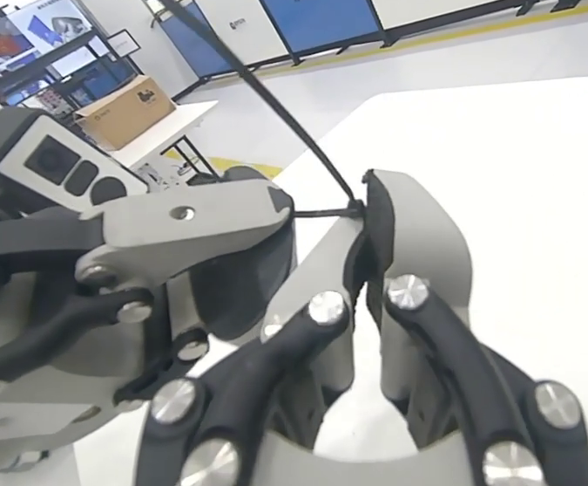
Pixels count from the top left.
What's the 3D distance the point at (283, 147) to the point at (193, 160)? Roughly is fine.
Roughly 49 cm in a straight line.
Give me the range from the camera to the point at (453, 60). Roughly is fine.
Somewhere near 193 cm.
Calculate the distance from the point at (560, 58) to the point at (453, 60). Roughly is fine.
Around 60 cm.
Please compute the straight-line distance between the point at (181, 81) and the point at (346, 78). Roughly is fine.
Around 260 cm, point to point.
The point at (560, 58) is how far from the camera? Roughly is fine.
Around 144 cm.
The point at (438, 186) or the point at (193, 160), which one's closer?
The point at (438, 186), it seems.
